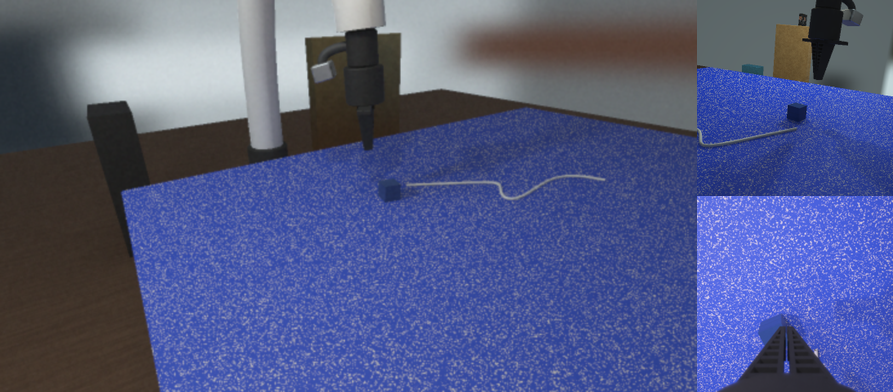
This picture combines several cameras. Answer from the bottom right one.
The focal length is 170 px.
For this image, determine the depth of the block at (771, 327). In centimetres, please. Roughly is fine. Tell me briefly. The block at (771, 327) sits 18cm from the camera.
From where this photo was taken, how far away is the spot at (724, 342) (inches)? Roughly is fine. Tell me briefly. The distance from the camera to the spot at (724, 342) is 8in.
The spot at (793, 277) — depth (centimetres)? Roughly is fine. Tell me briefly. The distance from the camera to the spot at (793, 277) is 19cm.
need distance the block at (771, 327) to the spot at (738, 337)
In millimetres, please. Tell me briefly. The segment joining the block at (771, 327) and the spot at (738, 337) has a length of 59mm.
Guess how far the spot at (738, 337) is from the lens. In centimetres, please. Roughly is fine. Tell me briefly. The spot at (738, 337) sits 21cm from the camera.
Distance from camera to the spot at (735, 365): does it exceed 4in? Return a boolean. true
